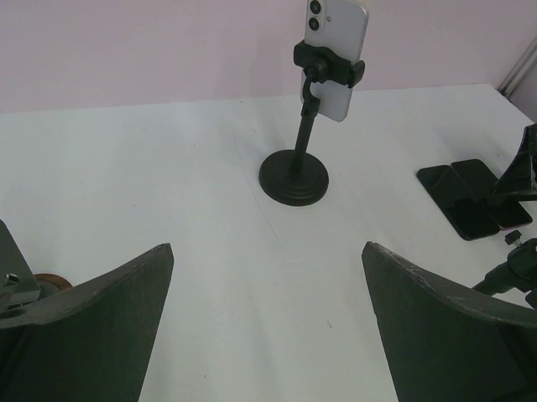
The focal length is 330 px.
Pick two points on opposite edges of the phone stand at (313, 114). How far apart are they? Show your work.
Physical size: about 22.0 cm
Opposite edges: (288, 204), (331, 51)
Size in the image = sqrt((331 - 288)^2 + (204 - 51)^2) = 159 px
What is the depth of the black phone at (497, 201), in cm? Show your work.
Physical size: about 14.7 cm
Opposite edges: (462, 160), (519, 226)
Size in the image = sqrt((519 - 462)^2 + (226 - 160)^2) = 87 px
Distance from the camera = focal length * physical size / size in the image = 330 * 14.7 / 87 = 55.8 cm
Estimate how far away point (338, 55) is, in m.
0.368
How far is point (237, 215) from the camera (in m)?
0.477
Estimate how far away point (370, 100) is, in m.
0.701
